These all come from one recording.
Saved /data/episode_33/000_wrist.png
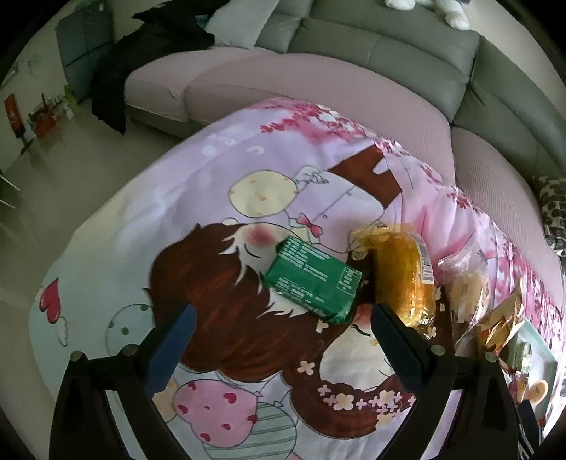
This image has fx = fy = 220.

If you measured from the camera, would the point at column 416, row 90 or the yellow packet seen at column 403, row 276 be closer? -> The yellow packet seen at column 403, row 276.
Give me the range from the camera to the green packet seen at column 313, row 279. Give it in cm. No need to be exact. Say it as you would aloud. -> Sixteen centimetres.
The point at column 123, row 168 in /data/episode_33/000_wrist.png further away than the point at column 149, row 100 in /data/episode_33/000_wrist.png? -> Yes.
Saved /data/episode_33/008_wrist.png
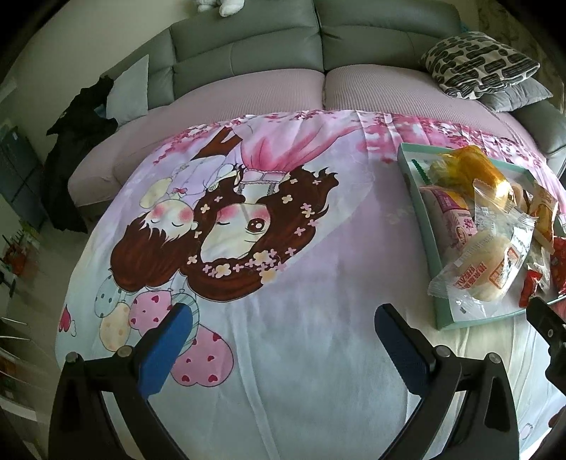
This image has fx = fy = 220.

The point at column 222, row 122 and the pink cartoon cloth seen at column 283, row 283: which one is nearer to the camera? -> The pink cartoon cloth seen at column 283, row 283.
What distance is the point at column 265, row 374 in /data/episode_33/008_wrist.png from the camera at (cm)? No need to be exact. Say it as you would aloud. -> Fifteen centimetres.
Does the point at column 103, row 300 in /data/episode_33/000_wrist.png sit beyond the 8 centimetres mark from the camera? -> Yes.
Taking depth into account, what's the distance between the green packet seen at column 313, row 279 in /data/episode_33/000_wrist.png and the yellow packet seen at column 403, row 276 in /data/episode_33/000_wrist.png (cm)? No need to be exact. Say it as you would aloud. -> Seven centimetres.
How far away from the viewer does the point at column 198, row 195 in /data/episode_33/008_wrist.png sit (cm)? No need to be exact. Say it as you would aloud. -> Twenty-eight centimetres.
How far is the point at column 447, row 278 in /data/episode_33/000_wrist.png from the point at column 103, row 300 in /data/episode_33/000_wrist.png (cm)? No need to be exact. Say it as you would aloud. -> Thirty-three centimetres.
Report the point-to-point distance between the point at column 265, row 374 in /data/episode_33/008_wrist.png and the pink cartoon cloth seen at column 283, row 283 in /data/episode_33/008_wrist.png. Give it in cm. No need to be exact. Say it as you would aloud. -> Eight centimetres.
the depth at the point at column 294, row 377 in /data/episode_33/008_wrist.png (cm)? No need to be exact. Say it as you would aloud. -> Fifteen centimetres.
